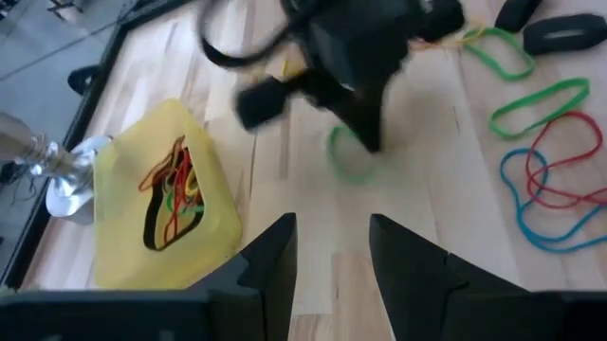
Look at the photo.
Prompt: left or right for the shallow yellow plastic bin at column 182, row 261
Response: Left

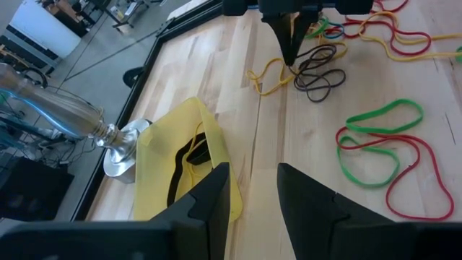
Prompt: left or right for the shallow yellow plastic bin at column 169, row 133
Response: Left

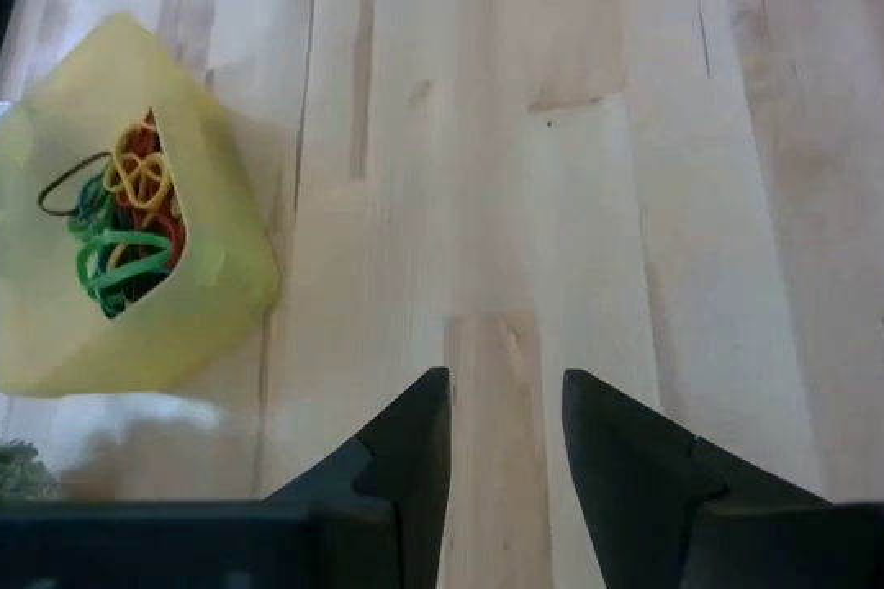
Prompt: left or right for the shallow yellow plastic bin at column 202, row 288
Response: Left

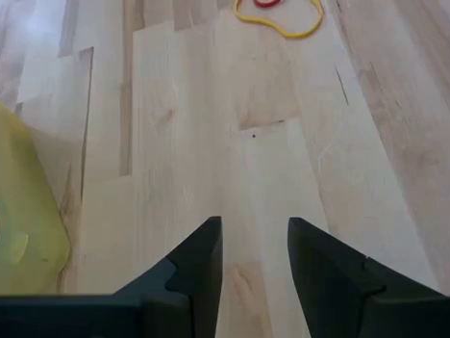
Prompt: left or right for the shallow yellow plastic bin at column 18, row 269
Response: Left

